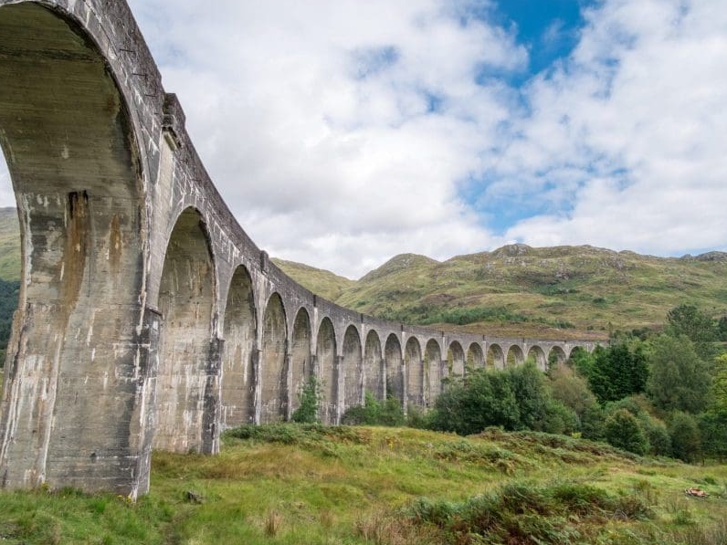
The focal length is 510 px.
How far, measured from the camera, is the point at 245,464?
12.6 m

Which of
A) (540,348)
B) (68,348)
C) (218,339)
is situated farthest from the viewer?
(540,348)

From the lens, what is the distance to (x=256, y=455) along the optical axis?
13820 mm

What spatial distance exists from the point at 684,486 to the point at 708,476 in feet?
10.7

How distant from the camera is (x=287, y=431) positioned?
57.6 feet

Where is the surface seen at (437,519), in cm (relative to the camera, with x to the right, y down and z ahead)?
(122, 411, 865)

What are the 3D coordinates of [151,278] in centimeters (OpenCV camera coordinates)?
(-375, 11, 899)

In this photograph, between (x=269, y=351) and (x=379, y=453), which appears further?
(x=269, y=351)

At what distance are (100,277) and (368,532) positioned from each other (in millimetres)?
5964

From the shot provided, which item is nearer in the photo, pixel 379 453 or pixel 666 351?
pixel 379 453

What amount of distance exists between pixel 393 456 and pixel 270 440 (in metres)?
4.02

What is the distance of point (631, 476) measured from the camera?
1638 cm

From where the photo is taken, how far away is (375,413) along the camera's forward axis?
31695 millimetres

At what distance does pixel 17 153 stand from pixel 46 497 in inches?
199

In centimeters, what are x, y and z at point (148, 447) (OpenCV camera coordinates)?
(-369, 300, 882)

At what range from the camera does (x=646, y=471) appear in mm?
18277

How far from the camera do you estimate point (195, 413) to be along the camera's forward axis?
13.6 m

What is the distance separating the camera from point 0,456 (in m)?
7.75

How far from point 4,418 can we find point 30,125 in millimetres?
4452

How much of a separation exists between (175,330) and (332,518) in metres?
7.16

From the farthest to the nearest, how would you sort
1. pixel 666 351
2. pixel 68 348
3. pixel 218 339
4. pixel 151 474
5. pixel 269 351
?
1. pixel 666 351
2. pixel 269 351
3. pixel 218 339
4. pixel 151 474
5. pixel 68 348

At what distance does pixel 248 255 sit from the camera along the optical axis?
678 inches

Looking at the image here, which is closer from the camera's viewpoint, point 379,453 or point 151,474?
point 151,474
